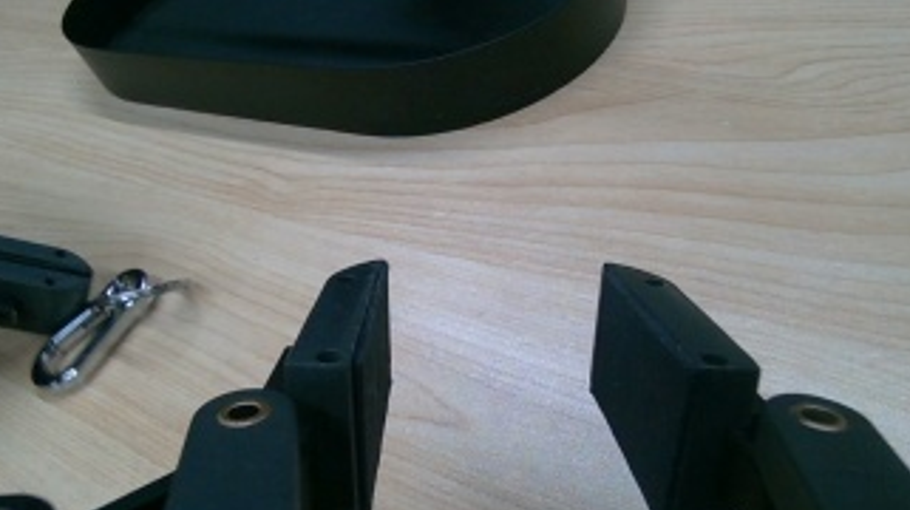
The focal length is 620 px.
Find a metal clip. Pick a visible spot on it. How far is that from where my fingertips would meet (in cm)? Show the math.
Where the fingertips would meet: at (492, 327), depth ≈ 11.2 cm
Metal clip: at (75, 349), depth ≈ 20.2 cm
Forward = object depth - fingertip depth = 20.2 - 11.2 = 9.0 cm
Right of the fingertips ≈ -13.0 cm
Down from the fingertips ≈ 1.3 cm
Straight-line distance = √(forward² + right² + down²) = √(9.0² + (-13.0)² + 1.3²) = 15.9 cm
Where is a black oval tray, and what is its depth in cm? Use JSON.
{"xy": [364, 43], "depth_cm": 28.2}
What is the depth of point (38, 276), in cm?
19.4
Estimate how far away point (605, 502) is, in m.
0.134
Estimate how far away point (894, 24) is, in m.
0.206
